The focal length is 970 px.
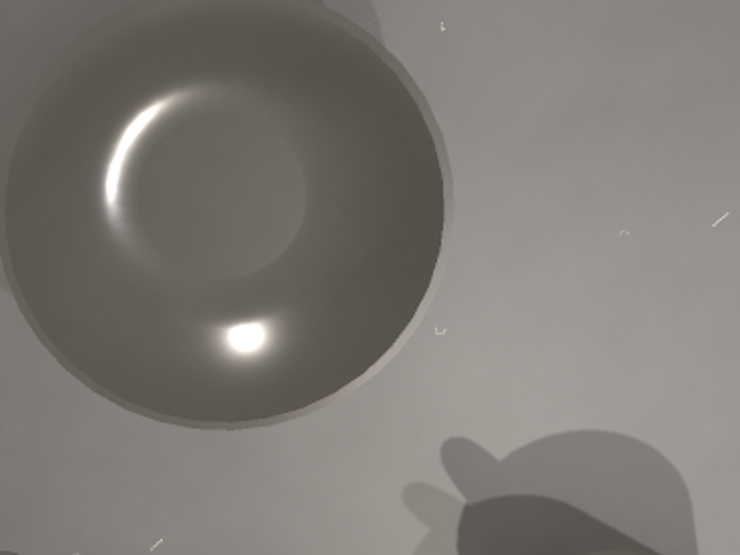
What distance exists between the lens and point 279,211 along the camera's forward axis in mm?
335

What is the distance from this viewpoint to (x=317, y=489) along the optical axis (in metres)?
0.38

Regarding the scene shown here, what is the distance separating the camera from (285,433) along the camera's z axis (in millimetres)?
366

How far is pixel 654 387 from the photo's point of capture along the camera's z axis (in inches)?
15.07

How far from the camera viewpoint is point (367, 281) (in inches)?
13.07

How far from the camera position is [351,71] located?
0.997 ft

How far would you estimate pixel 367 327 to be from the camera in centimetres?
32.7

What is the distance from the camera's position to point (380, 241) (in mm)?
330

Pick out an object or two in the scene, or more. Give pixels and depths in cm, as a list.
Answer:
- bowl (225, 207): 33.1 cm
